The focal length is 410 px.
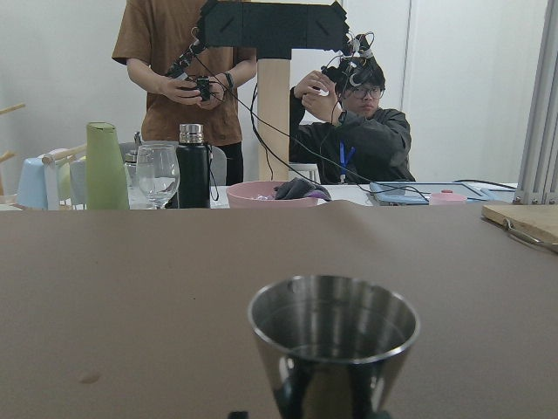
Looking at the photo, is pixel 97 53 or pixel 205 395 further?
pixel 97 53

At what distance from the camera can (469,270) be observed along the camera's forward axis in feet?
1.43

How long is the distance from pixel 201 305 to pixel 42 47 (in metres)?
2.47

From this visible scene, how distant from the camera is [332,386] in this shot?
99 millimetres

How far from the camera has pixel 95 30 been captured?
225.6 cm

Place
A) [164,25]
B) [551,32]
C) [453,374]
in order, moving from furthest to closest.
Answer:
[164,25] → [551,32] → [453,374]

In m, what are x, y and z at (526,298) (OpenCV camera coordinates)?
(0.229, 0.080, 0.375)

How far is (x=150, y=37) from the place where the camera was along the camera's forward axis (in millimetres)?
1497

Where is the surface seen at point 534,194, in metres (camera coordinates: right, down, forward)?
(0.432, -0.030, 0.687)

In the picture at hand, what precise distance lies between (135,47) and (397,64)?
1.71 m

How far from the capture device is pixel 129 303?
35.7 centimetres

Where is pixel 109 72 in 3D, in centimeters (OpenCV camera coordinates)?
(-97.6, -79.7, 232.3)

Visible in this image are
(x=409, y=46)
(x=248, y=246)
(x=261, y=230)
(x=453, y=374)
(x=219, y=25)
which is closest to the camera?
(x=453, y=374)

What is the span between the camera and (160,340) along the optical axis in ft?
1.00

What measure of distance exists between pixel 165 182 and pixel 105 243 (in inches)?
9.62

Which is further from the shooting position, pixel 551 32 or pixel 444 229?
pixel 551 32

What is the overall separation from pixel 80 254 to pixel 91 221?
0.14 meters

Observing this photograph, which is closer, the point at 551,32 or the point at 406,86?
the point at 551,32

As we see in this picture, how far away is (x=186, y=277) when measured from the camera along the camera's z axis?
410mm

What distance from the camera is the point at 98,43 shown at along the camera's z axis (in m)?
2.27

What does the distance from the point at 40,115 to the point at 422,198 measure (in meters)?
2.23

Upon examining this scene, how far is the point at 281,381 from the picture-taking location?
0.11 metres

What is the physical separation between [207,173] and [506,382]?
2.327ft
